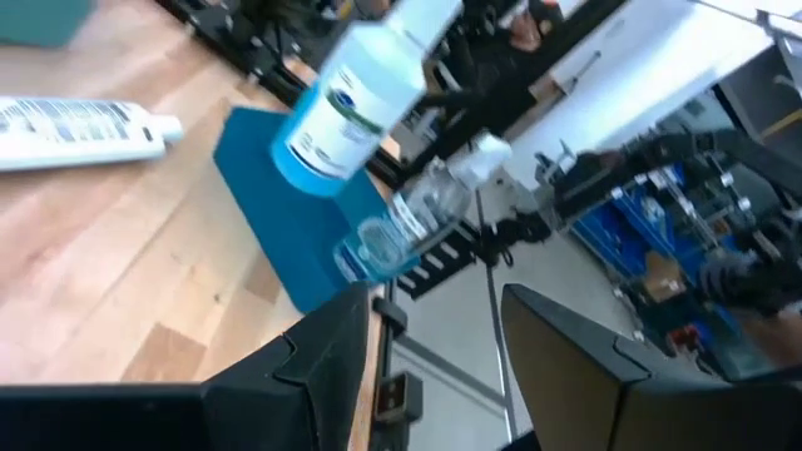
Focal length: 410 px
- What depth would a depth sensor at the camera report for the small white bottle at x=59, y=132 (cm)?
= 33.4
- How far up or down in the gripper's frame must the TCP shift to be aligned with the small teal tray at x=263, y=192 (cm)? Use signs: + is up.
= -5.7
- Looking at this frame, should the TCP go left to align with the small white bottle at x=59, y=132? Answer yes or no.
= yes
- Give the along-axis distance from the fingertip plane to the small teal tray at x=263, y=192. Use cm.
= 33.1
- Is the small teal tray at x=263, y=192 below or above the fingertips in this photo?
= above
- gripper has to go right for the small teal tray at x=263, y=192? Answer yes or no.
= no
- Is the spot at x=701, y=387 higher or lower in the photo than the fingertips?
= lower
